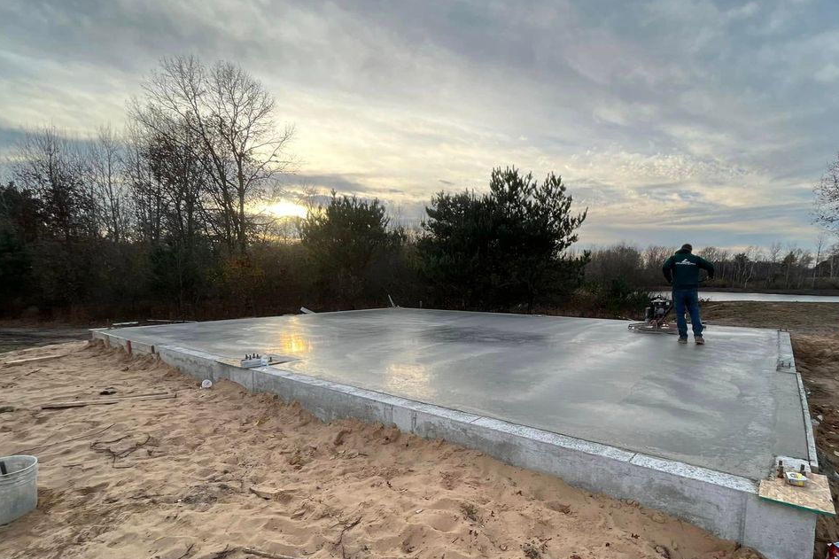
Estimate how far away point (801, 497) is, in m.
2.070
